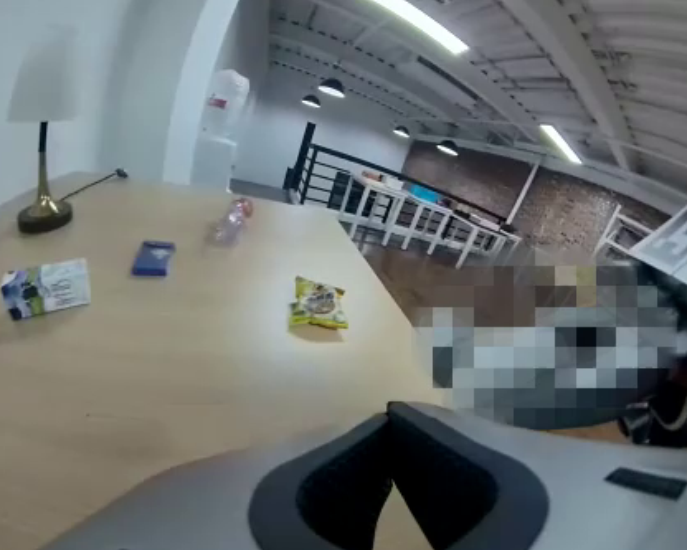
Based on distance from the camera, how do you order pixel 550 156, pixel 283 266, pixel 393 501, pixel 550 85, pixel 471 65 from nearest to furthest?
pixel 393 501 < pixel 283 266 < pixel 550 85 < pixel 471 65 < pixel 550 156

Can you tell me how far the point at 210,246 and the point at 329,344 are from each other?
32.9 centimetres

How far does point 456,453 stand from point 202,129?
2056 millimetres

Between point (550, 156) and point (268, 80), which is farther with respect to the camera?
point (268, 80)

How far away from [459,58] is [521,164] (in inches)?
116.03

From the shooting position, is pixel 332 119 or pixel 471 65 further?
pixel 332 119

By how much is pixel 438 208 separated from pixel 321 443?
3607 mm

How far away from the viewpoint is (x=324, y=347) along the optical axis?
0.343 m

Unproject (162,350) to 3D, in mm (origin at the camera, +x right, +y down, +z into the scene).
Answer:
(-210, 85, 257)

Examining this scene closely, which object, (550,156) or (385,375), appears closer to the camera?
(385,375)

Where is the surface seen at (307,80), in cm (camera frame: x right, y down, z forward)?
(-87.0, -410.2, 457.2)

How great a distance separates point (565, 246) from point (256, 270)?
5212 millimetres

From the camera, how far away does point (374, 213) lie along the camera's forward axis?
3.891m

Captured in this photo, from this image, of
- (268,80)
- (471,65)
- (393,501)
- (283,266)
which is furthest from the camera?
(268,80)

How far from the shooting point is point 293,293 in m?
0.440

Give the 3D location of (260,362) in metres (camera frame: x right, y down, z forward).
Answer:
(-0.102, 0.104, 0.290)

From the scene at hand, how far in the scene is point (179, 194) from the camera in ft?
2.286

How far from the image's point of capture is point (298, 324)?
0.370 metres

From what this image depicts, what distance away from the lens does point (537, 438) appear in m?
0.056

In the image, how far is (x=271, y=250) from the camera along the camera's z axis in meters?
0.561

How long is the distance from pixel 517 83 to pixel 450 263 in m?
2.961

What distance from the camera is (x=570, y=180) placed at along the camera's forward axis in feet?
11.362

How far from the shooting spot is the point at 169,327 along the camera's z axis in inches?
11.39
